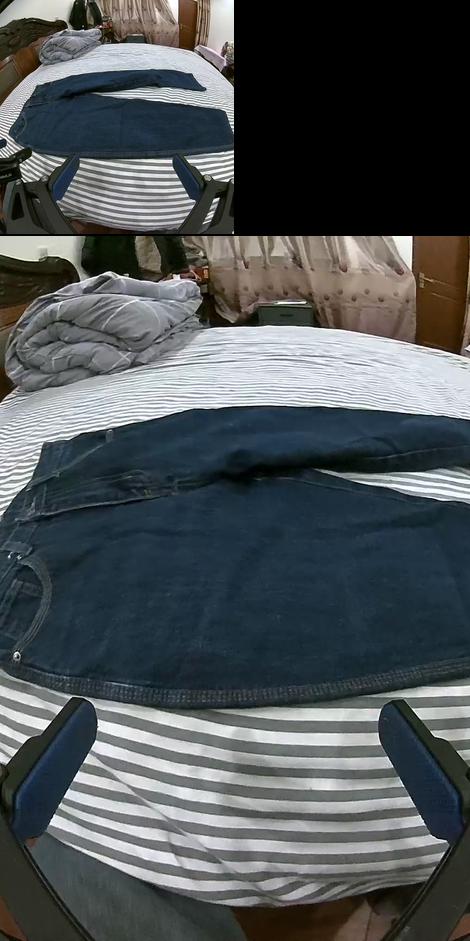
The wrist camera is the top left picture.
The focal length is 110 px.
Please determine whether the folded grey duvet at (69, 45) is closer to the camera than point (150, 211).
no

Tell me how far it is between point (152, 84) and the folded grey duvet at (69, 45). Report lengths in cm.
86.2

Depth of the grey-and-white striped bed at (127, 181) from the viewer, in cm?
20.9

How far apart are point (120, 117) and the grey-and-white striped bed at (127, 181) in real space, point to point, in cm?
18.4

